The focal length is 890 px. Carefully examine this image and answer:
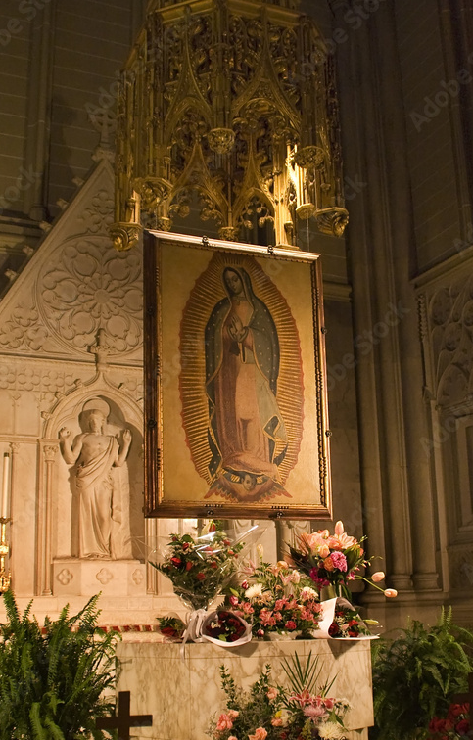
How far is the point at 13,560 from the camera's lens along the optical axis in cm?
908

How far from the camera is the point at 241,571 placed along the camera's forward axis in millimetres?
5728

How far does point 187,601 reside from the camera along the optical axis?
546 cm

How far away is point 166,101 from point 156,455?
110 inches

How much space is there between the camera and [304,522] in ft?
33.9

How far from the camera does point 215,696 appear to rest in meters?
4.77

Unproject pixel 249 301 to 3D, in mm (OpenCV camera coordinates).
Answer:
(105, -564, 7379)

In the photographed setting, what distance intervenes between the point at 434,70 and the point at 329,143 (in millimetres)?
5573

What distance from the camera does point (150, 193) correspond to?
7.08 metres

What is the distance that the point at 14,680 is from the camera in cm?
508

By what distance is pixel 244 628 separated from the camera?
4.96 metres

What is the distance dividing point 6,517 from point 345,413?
496 centimetres

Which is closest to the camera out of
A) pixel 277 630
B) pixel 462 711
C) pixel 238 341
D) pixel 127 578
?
pixel 277 630

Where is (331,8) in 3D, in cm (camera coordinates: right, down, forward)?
(141, -539, 1338)

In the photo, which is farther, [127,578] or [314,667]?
[127,578]

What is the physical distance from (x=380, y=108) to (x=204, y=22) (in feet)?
20.2

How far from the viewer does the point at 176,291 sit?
7.13 meters

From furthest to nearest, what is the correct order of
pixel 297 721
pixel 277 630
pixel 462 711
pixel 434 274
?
pixel 434 274 → pixel 462 711 → pixel 277 630 → pixel 297 721

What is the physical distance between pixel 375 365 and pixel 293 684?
7483 mm

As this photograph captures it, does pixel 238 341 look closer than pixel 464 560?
Yes

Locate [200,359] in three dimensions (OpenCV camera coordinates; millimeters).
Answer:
(-290, -81, 7087)

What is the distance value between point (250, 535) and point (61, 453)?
14.0 feet

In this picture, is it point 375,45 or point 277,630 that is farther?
point 375,45
